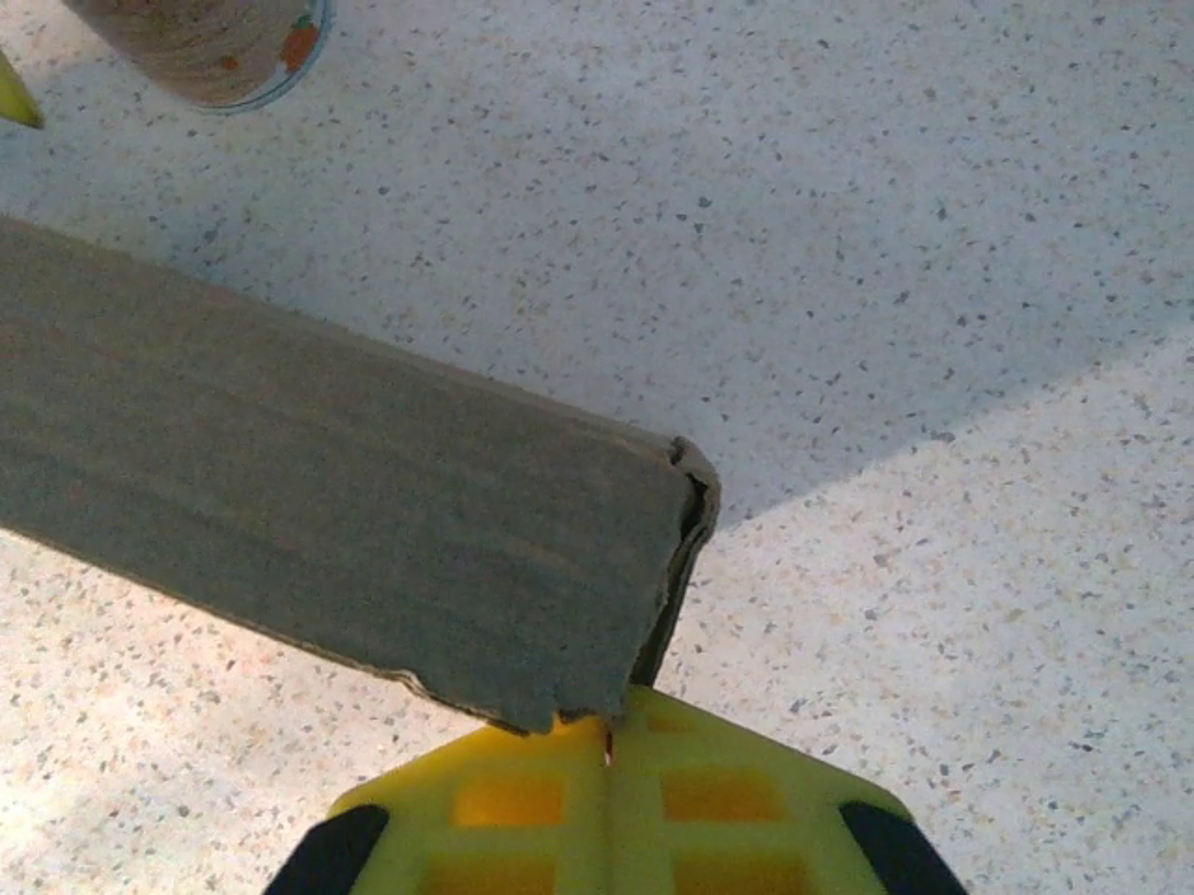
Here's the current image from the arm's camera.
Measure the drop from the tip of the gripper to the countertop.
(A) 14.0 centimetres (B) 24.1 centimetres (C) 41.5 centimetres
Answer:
(A)
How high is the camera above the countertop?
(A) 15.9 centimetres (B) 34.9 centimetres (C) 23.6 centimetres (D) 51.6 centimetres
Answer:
(C)
